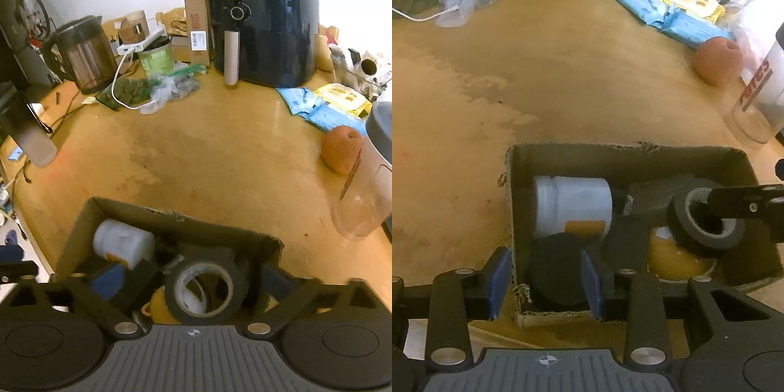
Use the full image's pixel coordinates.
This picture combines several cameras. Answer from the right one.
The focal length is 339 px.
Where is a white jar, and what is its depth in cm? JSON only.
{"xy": [573, 201], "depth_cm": 26.3}
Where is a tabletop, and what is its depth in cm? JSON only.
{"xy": [550, 67], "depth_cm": 42.1}
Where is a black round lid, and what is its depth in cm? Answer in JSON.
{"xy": [557, 271], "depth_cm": 24.2}
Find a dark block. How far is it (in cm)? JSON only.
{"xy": [654, 196], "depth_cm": 31.1}
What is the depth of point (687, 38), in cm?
48.7
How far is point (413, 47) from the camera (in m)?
0.411
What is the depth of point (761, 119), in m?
0.366
